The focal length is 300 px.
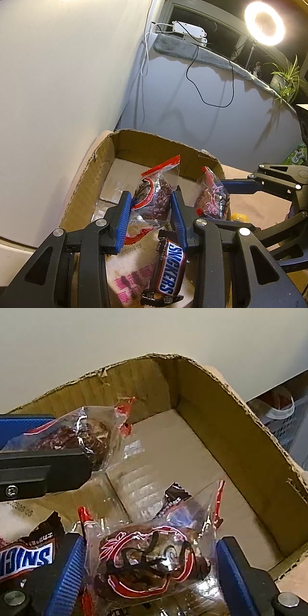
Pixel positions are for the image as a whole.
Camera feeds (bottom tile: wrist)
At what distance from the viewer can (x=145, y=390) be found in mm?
228

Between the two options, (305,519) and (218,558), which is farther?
(305,519)

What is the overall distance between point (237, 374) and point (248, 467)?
0.230 meters

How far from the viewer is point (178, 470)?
21.7 cm

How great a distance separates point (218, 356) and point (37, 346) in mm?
209

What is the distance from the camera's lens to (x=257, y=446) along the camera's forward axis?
6.59 inches

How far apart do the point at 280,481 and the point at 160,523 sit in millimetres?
83

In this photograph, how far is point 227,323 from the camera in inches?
11.58

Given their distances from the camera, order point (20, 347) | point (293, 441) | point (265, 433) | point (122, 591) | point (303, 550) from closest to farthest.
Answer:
point (122, 591) < point (303, 550) < point (265, 433) < point (20, 347) < point (293, 441)

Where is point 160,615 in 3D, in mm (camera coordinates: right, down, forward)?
(4, 90, 157)

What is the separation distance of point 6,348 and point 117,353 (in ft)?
0.331

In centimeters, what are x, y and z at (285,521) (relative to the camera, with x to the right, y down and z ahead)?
(7.8, 3.5, 16.1)

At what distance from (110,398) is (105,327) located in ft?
0.212

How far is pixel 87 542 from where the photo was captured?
0.364 feet

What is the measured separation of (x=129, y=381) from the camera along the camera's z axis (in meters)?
0.217

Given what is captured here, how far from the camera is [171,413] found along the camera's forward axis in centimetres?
24.8

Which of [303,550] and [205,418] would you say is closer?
[303,550]

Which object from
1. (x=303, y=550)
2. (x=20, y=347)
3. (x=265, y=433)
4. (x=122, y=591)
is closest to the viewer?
(x=122, y=591)

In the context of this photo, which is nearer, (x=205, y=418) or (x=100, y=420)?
(x=100, y=420)

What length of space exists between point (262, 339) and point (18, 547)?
360mm

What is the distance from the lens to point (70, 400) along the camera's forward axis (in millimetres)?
206

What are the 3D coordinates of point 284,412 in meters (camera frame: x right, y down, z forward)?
(0.263, -0.101, 0.551)

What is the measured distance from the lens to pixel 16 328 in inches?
7.21
